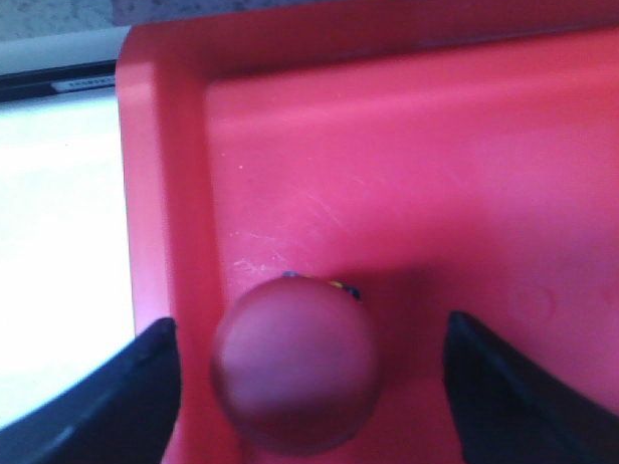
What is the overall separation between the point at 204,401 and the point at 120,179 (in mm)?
93

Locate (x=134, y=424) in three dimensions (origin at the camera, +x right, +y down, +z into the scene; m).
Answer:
(-0.031, 0.034, 0.090)

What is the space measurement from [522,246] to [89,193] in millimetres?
168

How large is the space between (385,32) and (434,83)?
3.2cm

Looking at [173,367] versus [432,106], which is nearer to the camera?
[173,367]

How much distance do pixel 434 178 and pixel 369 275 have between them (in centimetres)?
4.6

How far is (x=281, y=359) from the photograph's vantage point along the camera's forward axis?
10.8 centimetres

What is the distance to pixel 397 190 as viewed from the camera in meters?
0.193

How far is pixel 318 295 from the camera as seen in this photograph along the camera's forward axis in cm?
11.1

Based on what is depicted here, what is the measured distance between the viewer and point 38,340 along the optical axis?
0.187 metres

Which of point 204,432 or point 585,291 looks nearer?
point 204,432

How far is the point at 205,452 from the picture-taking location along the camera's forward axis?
160 mm

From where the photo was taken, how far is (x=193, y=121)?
0.190m

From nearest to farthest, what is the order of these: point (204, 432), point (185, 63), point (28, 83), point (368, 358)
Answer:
point (368, 358) < point (204, 432) < point (185, 63) < point (28, 83)

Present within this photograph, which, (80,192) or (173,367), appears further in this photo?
(80,192)

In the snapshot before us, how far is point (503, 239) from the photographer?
0.189 metres

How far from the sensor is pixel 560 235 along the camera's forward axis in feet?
0.619

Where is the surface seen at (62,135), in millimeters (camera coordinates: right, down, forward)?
(-100, -39, 201)

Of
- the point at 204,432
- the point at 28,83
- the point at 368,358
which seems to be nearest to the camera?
the point at 368,358

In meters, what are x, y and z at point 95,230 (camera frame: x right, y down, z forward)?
(-0.083, -0.001, 0.194)

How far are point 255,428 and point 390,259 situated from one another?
0.321ft

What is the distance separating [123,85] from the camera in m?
0.171

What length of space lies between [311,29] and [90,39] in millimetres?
78
